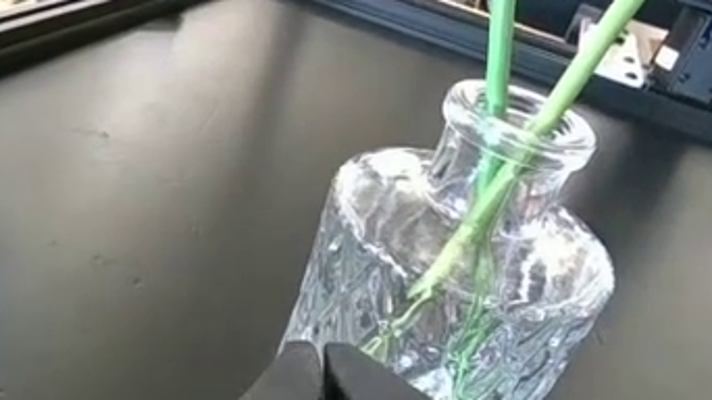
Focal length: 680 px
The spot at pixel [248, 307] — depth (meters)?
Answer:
Around 0.228 m
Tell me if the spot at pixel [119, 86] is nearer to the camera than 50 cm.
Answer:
Yes
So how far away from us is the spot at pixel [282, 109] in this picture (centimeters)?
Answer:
Around 37.5 cm
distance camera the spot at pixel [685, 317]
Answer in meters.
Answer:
Around 0.307 m
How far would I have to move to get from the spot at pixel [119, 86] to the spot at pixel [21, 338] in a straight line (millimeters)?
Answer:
Around 191 mm
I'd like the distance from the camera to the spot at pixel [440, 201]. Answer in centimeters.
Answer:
Around 12.9 cm
